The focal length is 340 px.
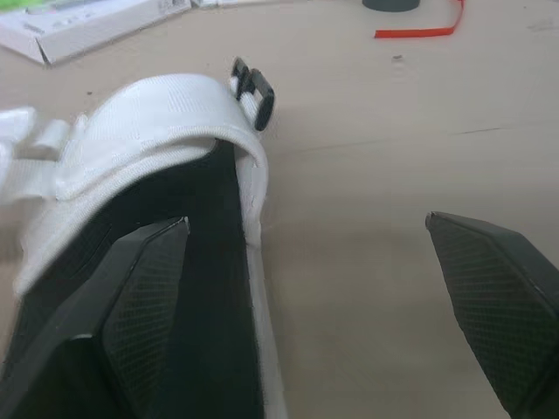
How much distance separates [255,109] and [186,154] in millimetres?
52

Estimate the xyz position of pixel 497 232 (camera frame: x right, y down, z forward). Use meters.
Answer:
(0.046, 0.006, 0.075)

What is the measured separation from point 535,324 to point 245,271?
9.9 cm

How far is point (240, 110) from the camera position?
6.15 inches

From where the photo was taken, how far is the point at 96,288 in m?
0.061

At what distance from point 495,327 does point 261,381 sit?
0.251ft

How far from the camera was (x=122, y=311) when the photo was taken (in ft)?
0.198

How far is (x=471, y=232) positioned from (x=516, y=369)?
2.9cm

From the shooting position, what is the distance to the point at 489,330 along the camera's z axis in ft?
0.242

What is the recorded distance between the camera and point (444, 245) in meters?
0.094

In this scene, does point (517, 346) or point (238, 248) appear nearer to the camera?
point (517, 346)

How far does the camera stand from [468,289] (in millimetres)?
82

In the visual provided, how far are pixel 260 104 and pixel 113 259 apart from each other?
4.24 inches

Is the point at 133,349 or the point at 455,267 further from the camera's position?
the point at 455,267

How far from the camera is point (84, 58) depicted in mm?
342

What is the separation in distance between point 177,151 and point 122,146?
18mm

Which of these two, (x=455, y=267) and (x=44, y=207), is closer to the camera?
(x=455, y=267)

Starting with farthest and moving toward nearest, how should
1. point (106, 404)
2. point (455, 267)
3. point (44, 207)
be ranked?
point (44, 207)
point (455, 267)
point (106, 404)

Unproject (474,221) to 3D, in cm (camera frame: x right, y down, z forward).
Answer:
(4.7, 0.4, 8.5)

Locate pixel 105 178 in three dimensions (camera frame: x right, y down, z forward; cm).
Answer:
(-5.9, -0.9, 11.4)

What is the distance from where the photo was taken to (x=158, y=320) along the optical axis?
0.075 meters

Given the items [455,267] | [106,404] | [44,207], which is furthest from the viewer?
[44,207]

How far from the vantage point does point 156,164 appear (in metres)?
0.116
